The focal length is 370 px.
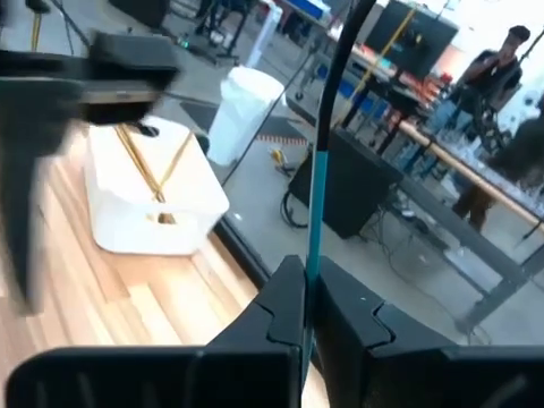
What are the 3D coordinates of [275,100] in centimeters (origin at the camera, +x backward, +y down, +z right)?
(-220.6, -62.1, 2.4)

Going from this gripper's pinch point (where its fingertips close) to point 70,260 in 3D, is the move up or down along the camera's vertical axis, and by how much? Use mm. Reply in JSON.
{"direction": "down", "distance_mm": 37}

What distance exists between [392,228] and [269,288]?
113.15 inches

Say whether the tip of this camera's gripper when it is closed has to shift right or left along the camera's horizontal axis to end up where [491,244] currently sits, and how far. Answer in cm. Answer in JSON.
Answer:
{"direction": "right", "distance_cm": 134.9}

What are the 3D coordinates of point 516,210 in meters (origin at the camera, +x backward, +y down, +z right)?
(-2.087, 0.036, 1.412)

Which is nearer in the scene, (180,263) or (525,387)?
(525,387)

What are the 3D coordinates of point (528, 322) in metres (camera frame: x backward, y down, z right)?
(-2.902, 0.957, 2.073)

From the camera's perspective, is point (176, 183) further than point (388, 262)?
No

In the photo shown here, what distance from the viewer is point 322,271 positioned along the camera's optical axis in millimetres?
94

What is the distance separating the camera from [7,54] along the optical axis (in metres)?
0.13

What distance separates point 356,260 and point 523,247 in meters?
1.02

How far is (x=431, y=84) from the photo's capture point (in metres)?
2.81

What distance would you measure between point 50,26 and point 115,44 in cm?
347.3

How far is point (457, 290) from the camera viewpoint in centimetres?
274.4

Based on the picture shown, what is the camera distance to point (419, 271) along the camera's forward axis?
269.7 centimetres

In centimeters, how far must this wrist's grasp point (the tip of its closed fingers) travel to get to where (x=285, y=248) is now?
199.8

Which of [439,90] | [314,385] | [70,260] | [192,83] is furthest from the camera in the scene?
[192,83]

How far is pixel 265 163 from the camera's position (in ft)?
9.43

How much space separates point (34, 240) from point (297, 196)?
2.41 m

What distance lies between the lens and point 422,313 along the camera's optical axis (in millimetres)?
2250

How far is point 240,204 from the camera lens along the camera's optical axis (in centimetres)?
224.1

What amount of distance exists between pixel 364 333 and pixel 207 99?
11.288 feet

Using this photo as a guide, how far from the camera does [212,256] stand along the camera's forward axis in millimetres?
480

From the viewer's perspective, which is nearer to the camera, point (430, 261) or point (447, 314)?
point (447, 314)

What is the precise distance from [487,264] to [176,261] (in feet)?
7.82

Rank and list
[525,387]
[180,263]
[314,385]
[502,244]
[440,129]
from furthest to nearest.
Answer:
[440,129] → [502,244] → [180,263] → [314,385] → [525,387]

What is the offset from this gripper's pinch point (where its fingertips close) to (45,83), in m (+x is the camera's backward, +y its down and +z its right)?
(-0.016, -0.060, -0.089)
